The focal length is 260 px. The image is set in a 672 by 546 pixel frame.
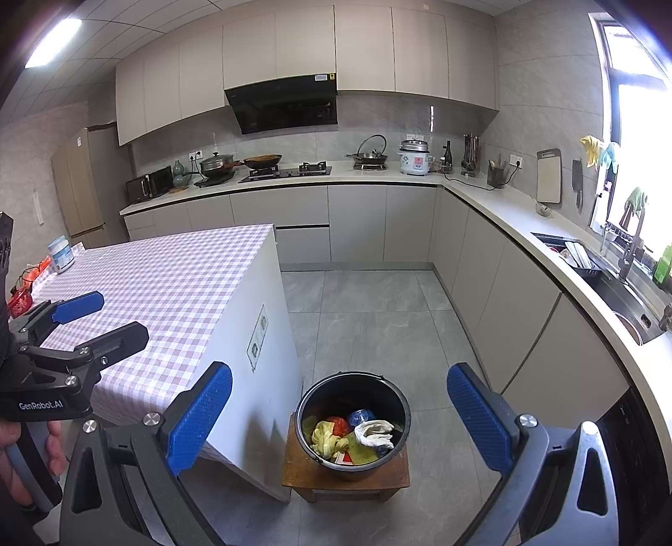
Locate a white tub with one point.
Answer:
[61, 254]

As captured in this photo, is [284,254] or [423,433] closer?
[423,433]

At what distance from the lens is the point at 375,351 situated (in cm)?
145.9

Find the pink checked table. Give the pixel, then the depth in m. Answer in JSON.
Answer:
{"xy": [168, 286], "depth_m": 0.539}

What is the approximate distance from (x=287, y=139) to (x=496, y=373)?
2.36 meters

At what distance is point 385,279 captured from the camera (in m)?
2.06

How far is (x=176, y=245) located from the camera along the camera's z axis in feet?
2.47

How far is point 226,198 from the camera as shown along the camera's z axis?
1785 millimetres

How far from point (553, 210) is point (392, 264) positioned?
1.36 meters

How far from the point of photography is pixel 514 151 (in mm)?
1386

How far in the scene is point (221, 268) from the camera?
23.39 inches

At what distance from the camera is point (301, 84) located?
4.816ft

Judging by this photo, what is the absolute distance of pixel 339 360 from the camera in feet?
4.65

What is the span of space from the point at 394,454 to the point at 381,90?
2077 millimetres

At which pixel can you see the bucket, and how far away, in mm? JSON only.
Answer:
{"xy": [307, 403], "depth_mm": 512}

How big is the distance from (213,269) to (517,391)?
1239mm

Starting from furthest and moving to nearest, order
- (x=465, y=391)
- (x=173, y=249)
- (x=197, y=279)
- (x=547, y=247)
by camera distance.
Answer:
(x=547, y=247)
(x=173, y=249)
(x=197, y=279)
(x=465, y=391)

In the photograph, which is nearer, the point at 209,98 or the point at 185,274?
the point at 185,274

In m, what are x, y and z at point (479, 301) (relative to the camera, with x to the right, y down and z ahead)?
(0.794, 0.065, 1.298)

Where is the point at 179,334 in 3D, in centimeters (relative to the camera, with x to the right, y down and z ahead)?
(-29.4, 8.2, 40.6)
